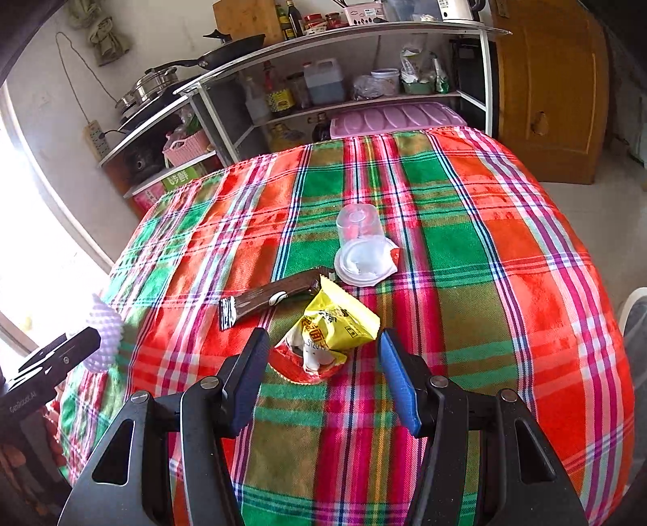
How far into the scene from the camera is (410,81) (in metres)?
0.77

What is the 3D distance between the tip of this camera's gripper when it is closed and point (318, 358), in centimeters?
1.4

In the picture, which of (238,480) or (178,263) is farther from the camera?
(178,263)

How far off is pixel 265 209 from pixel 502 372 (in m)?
0.24

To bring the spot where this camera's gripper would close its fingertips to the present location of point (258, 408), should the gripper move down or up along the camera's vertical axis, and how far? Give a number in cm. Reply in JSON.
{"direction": "down", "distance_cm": 4.3}

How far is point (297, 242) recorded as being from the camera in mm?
205

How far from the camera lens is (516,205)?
16.3 centimetres

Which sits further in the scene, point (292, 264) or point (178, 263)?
point (178, 263)

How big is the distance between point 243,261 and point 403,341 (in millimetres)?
145

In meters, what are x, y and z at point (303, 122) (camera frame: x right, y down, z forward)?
(-0.084, -0.715, 1.037)

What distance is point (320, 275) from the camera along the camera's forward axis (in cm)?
16.7

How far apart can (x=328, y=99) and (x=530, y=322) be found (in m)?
1.11

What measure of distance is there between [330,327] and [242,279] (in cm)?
10.2

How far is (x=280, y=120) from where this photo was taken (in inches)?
40.65

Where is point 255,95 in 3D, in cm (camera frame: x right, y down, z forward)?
(-28.8, -77.5, 86.6)

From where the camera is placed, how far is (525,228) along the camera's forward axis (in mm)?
147

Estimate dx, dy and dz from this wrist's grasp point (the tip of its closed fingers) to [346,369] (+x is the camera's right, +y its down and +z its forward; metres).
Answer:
(0.013, 0.017, 0.001)

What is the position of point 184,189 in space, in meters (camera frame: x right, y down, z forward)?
(-0.233, -0.141, 0.363)

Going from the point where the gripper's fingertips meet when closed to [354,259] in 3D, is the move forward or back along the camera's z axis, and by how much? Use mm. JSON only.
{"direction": "forward", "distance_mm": 49}

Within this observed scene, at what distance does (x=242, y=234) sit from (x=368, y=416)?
192 millimetres

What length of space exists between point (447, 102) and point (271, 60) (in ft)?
2.67

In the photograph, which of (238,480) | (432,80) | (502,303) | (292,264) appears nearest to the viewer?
(238,480)

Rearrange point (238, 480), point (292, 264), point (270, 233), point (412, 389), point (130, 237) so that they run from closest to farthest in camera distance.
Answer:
point (412, 389)
point (238, 480)
point (292, 264)
point (270, 233)
point (130, 237)

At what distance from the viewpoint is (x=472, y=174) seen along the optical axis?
201 millimetres

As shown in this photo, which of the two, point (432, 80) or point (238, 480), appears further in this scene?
point (432, 80)

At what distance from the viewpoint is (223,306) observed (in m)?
0.18

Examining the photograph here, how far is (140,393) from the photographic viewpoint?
0.06 metres
